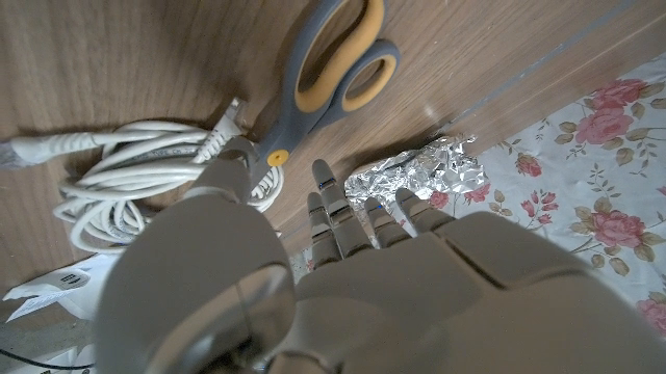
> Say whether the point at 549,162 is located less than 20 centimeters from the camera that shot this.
no
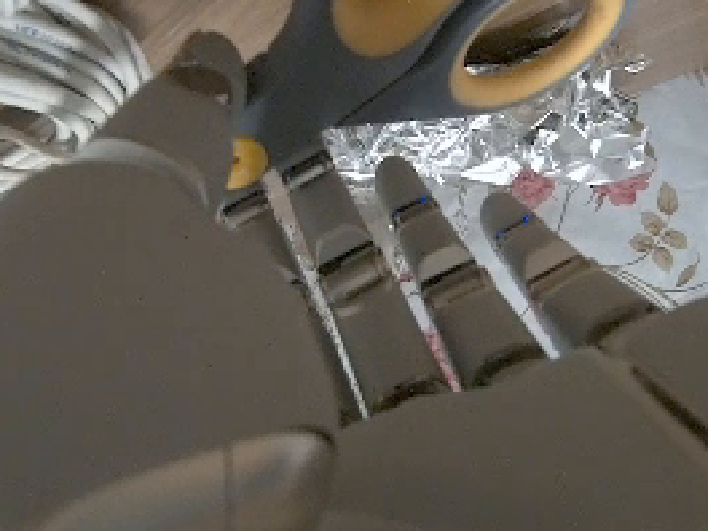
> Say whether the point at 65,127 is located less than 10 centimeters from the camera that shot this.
no
